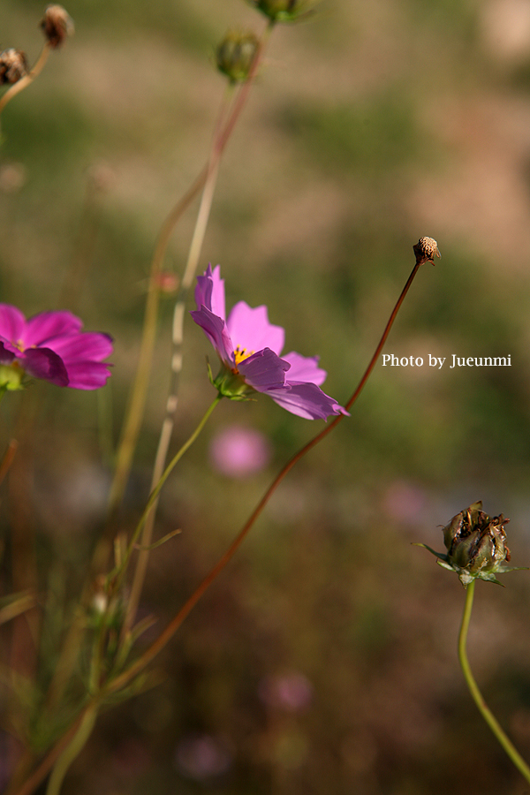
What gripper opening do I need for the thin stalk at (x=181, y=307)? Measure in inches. Roughly 0.1 in.
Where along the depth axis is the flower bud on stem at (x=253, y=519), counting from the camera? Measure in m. Roughly 0.306 m from the viewpoint.
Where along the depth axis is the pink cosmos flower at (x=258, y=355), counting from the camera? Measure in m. Looks like 0.323 m.
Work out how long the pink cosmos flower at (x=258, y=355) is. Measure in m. My estimate is 0.062 m.
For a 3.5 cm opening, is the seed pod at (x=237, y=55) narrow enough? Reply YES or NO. YES
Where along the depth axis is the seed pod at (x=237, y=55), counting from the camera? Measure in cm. Looks like 39.7 cm.
